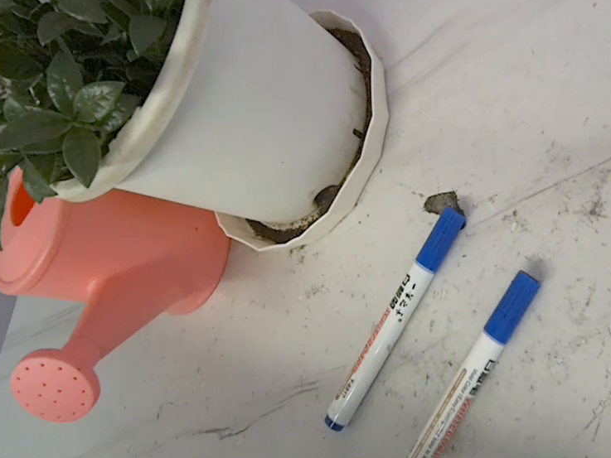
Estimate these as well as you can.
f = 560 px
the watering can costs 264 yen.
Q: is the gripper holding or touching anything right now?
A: no gripper is visible in the photo, and nothing looks like it's being held.
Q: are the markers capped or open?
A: both markers have their caps on.
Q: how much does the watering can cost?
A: it costs 264 yen.
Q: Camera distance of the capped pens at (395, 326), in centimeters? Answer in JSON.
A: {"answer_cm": 31.0}
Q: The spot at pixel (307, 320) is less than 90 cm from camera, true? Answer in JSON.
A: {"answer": true}
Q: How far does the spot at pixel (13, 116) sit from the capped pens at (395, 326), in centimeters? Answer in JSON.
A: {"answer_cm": 19.7}
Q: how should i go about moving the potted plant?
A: support the pot and its saucer together from below and keep it level so the soil doesn't spill.
